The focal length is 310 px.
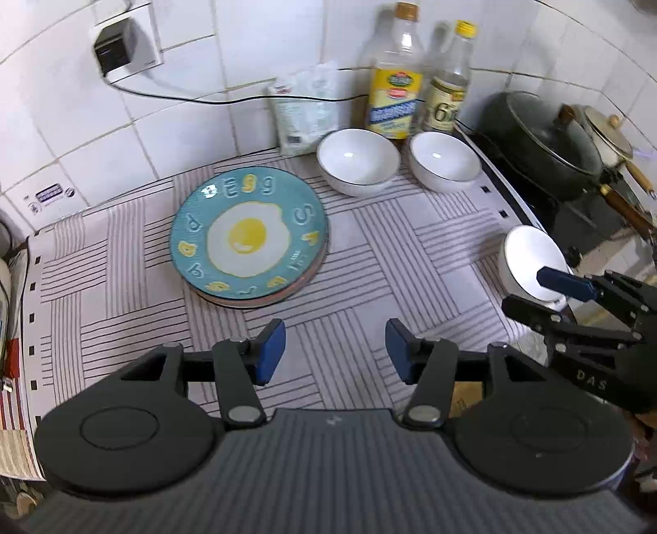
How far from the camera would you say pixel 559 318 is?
0.162m

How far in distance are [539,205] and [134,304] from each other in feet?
2.555

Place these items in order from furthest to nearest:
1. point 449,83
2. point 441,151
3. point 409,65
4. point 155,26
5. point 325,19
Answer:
point 441,151 > point 449,83 > point 409,65 > point 325,19 > point 155,26

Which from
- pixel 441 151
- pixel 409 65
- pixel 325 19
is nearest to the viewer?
pixel 325 19

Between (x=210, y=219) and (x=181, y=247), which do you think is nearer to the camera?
(x=181, y=247)

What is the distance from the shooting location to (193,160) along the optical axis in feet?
1.547

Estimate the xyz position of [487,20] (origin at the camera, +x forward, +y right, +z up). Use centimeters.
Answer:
(38.1, 29.1, 44.1)

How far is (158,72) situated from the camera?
0.309 m

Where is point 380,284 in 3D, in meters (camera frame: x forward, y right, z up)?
(0.398, 0.064, -0.036)

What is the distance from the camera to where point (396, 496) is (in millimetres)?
38

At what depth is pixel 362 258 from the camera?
416 millimetres

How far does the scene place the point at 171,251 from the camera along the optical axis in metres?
0.352

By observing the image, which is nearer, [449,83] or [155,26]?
[155,26]

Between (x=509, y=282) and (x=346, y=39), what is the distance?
0.421m

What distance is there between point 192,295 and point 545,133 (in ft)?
2.494

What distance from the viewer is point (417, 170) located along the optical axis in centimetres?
44.3

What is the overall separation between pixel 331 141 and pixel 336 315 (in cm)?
25.8

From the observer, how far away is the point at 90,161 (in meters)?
0.363

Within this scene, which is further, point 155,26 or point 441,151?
point 441,151

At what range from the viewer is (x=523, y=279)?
1.286 ft

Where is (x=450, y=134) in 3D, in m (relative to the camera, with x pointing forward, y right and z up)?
(0.512, 0.223, 0.229)

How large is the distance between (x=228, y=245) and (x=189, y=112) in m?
0.217

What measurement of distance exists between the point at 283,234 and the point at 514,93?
56.7 centimetres
